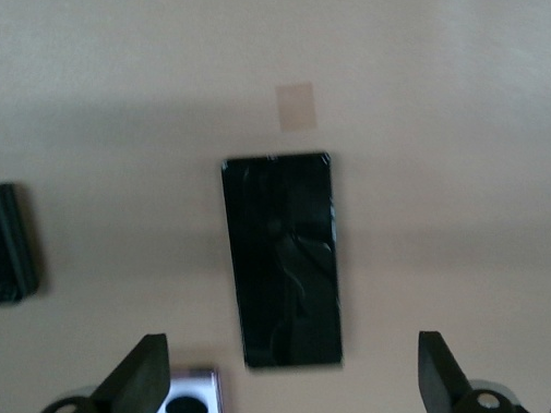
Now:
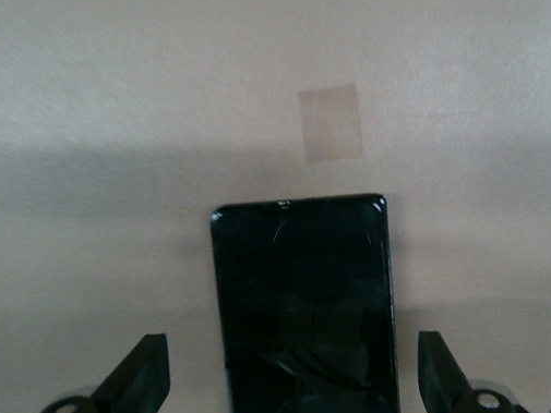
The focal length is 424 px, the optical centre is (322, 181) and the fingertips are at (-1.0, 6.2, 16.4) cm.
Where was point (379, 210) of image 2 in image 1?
[326, 164]
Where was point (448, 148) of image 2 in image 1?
[371, 123]
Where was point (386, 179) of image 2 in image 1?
[332, 142]
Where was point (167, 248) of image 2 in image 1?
[186, 184]
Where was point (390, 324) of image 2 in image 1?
[333, 241]
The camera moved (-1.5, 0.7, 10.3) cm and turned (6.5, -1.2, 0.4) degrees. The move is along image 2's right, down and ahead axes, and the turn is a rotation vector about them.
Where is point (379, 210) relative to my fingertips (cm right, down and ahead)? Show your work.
Same point in image 1: (326, 164)
Lens distortion: small
Without the rotation = (326, 164) rotated by (-6.5, 1.2, -0.4) degrees = (335, 212)
Disparity in x = 335 - 379 = -44 px
Pixels from centre = 335 - 322 = 13 px
Depth = (focal length * move right - pixels from centre * move ahead) / disparity = (424 * (-1.5) - 13 * 10.3) / (-44) = (-636 - 133.9) / (-44) = -769.9 / (-44) = 17.5 cm
Right of the camera = (x - centre x) * depth / focal length = (379 - 322) * 17.5 / 424 = 2.4 cm
Down from the camera = (y - centre y) * depth / focal length = (210 - 181) * 17.5 / 424 = 1.2 cm
From the fingertips = (right, down, depth) - fingertips = (2.4, 1.2, 17.5) - (-1.0, 6.2, 16.4) = (3.4, -5.0, 1.1) cm
Between the fingers? no
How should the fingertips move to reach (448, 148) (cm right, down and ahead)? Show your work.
Same point in image 1: (371, 123)
Lens distortion: small
Without the rotation = (371, 123) rotated by (-6.5, 1.2, -0.4) degrees = (379, 171)
Disparity in x = 379 - 448 = -69 px
Pixels from centre = 379 - 322 = 57 px
Depth = (focal length * move right - pixels from centre * move ahead) / disparity = (424 * (-1.5) - 57 * 10.3) / (-69) = (-636 - 587.1) / (-69) = -1223.1 / (-69) = 17.7 cm
Right of the camera = (x - centre x) * depth / focal length = (448 - 322) * 17.7 / 424 = 5.3 cm
Down from the camera = (y - centre y) * depth / focal length = (148 - 181) * 17.7 / 424 = -1.4 cm
From the fingertips = (right, down, depth) - fingertips = (5.3, -1.4, 17.7) - (-1.0, 6.2, 16.4) = (6.3, -7.6, 1.3) cm
Between the fingers? no
